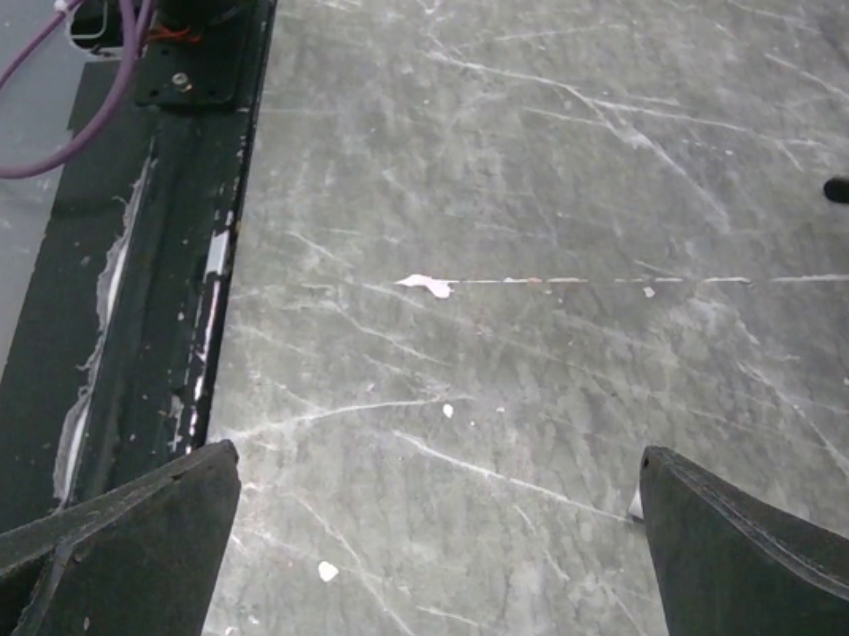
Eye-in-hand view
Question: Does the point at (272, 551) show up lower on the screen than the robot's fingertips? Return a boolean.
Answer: true

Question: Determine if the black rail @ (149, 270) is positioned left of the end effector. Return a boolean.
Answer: true

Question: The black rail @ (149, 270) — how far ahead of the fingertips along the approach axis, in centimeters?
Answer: 24.1 cm

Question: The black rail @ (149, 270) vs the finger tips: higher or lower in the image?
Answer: higher

